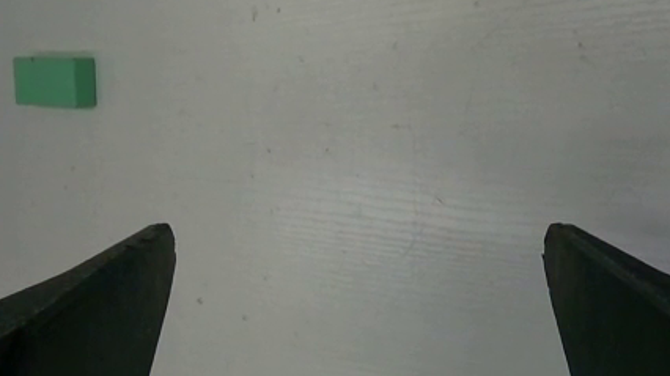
Query: Is the flat block at (55, 81) narrow enough for the jaws at an opening of 0.055 metres?
A. Yes
B. No
Result: A.
Query: To be centred horizontally in the shot, must the flat block at (55, 81) move to the right or to the left?
A. right
B. left
Result: A.
